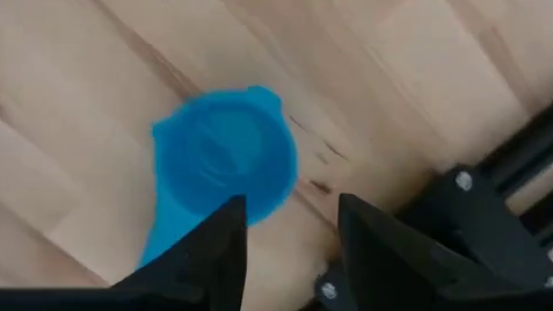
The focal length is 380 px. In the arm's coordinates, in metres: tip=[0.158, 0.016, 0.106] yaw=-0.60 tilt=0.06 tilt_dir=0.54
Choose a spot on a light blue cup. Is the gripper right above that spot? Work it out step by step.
Light blue cup: at (224, 159)
Going straight down, the gripper lands at: (276, 128)
Offset right in the picture ~ -0.027 m
Offset up in the picture ~ -0.019 m
Picture right, in the arm's axes = (cos(yaw), sin(yaw)) = (cos(-0.60), sin(-0.60)) = (0.825, -0.565)
Picture up, in the arm's axes = (-sin(yaw), cos(yaw)) = (0.565, 0.825)
Move = offset right * picture right + offset up * picture up = -0.027 * (0.825, -0.565) + (-0.019) * (0.565, 0.825) = (-0.033, 0.000) m
Goal = tip + move = (0.158, 0.016) + (-0.033, 0.000) = (0.125, 0.016) m
Distance to move = sqrt((-0.033)**2 + 0.000**2) = 0.033 m
Lined up (within 0.02 m)? 0.033 >= 0.02, so no
